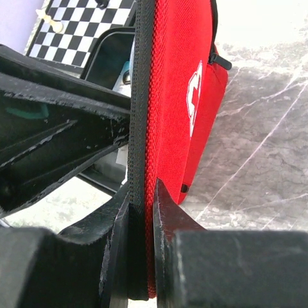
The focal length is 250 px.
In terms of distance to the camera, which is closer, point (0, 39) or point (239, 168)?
point (239, 168)

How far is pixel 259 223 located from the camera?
332mm

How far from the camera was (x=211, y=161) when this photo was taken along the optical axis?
381mm

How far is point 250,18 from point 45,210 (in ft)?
1.727

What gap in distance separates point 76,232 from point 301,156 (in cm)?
33.2

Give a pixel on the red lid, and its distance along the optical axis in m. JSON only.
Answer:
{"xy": [174, 78], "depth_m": 0.134}

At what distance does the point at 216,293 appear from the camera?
29mm

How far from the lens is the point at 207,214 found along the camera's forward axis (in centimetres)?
36.6

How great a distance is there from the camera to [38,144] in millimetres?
114

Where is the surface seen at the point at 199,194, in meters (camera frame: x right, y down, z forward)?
(0.069, 0.061, 0.379)

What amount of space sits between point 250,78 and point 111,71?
9.60 inches

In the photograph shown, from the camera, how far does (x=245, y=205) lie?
344mm

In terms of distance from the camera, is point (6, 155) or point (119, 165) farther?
point (119, 165)

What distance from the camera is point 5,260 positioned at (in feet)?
0.103

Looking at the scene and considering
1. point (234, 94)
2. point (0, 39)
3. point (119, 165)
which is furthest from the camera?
point (0, 39)

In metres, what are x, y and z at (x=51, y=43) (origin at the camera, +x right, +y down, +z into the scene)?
(-0.255, -0.275, 0.619)

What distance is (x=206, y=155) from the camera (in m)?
0.387

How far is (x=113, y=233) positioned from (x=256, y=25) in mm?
430
